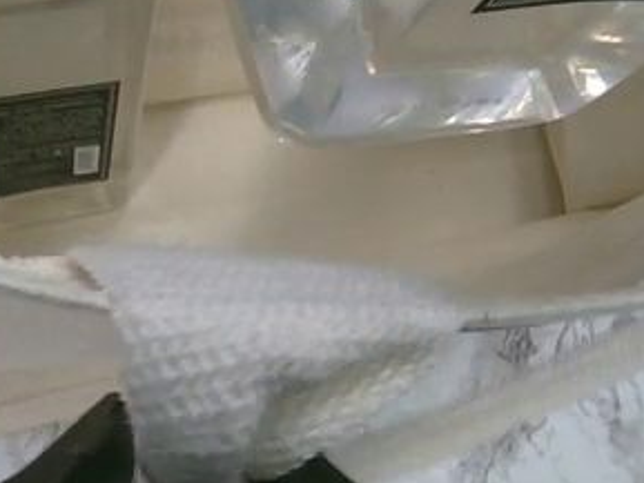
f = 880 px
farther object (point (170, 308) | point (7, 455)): Point (7, 455).
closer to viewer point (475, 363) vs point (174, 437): Point (174, 437).
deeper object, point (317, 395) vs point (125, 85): Point (125, 85).
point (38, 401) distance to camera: 34 centimetres.
